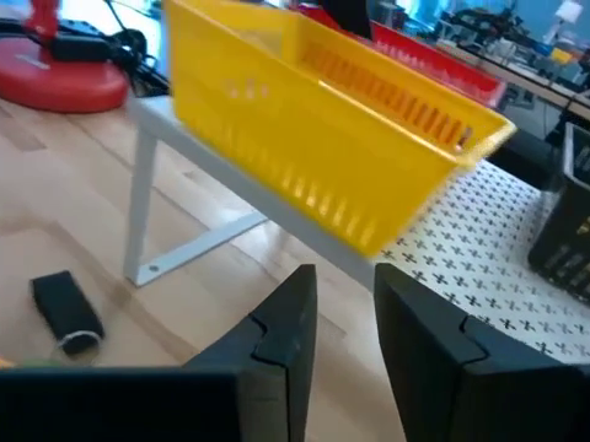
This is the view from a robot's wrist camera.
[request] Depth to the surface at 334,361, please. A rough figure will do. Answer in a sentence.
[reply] That's 29 cm.
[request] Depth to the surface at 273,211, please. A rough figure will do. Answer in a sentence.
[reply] That's 19 cm.
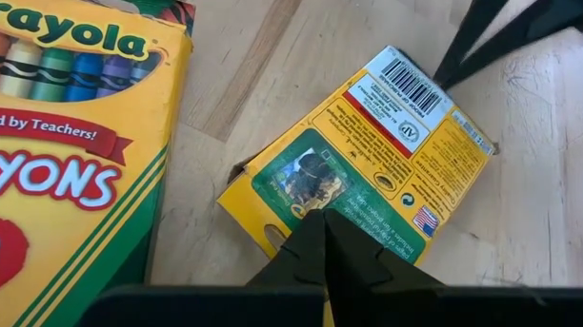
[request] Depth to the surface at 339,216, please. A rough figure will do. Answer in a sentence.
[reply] That's 10 cm.
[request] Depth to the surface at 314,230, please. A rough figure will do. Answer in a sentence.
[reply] That's 9 cm.
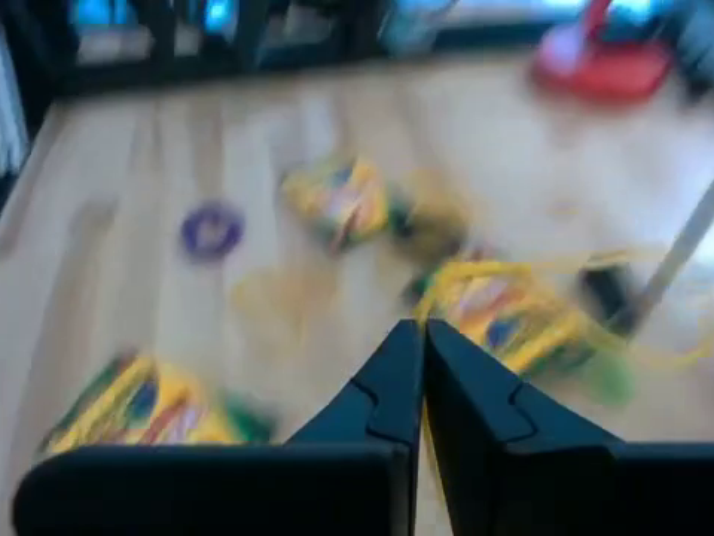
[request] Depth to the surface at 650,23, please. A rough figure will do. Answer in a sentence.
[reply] That's 54 cm.
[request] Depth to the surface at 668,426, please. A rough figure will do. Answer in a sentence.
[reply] That's 27 cm.
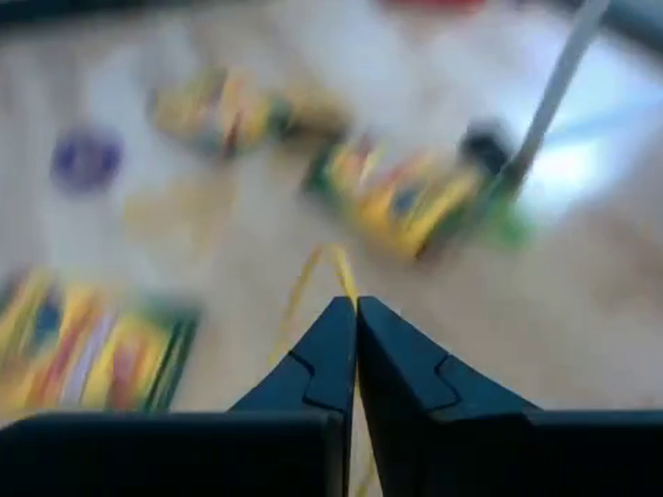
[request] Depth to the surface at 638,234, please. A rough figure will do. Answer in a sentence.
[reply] That's 30 cm.
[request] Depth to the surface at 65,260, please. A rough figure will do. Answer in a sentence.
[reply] That's 28 cm.
